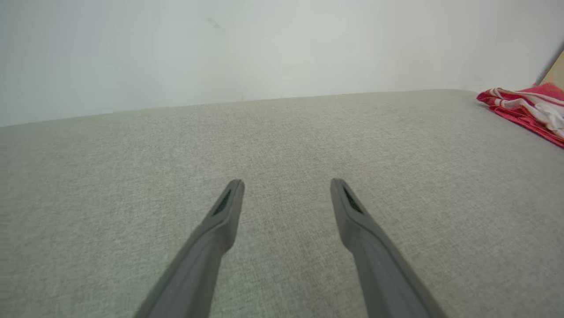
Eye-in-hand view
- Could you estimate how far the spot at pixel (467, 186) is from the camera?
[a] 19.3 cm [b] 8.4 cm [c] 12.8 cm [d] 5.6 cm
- [a]
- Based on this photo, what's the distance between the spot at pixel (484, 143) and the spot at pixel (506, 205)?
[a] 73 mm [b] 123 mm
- [b]
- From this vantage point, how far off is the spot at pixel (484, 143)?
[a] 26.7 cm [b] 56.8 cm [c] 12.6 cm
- [a]
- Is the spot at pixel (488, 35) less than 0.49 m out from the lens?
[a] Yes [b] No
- [b]
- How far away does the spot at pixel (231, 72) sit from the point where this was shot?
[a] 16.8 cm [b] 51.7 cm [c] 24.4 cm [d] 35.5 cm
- [b]
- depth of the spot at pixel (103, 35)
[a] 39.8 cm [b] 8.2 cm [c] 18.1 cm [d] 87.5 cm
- [a]
